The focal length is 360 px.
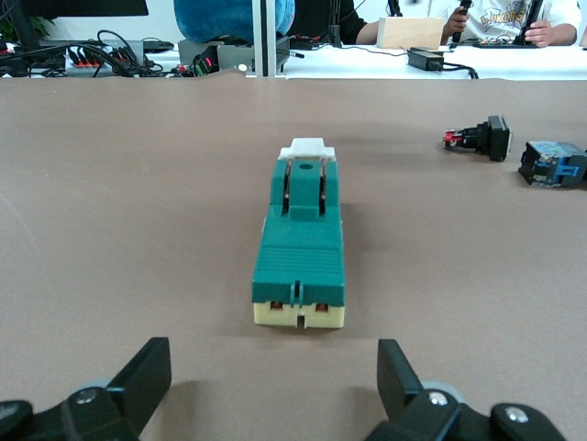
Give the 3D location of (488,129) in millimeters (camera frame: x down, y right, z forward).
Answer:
(-97, 196, 359)

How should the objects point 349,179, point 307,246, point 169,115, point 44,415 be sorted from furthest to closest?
1. point 169,115
2. point 349,179
3. point 307,246
4. point 44,415

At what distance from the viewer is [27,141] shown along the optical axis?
1.287 ft

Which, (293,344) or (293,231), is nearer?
(293,344)

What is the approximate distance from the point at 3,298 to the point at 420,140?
0.394 m

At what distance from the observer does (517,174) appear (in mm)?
329

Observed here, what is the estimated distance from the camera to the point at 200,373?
15.3cm

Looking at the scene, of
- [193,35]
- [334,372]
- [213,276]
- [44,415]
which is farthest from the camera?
[193,35]

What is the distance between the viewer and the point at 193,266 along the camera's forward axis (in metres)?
0.213

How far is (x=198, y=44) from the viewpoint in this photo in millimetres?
807

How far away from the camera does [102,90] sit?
1.984ft

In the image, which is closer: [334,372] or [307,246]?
[334,372]

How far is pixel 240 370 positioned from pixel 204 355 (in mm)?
19

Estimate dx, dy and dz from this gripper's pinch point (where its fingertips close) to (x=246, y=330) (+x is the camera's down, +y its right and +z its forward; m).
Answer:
(-0.011, -0.014, 0.008)

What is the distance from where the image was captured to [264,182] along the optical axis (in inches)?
12.22

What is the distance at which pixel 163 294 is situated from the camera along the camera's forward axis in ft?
0.634

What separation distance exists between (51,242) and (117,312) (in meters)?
0.093

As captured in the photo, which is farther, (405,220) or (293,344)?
(405,220)

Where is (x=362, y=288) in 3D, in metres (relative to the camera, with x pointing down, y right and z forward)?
(0.035, 0.037, 0.199)

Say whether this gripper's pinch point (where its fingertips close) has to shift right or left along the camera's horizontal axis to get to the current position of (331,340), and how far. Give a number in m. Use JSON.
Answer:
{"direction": "right", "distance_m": 0.027}

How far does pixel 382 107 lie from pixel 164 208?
1.243 feet

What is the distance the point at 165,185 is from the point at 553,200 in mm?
322

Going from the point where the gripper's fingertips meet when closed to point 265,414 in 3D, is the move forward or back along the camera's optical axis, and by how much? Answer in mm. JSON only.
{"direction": "back", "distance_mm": 27}

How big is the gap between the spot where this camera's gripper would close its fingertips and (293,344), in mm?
11

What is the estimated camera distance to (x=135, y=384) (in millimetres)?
119

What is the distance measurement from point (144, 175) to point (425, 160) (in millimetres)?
270

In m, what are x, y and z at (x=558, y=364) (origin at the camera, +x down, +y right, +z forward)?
(0.062, 0.117, 0.158)
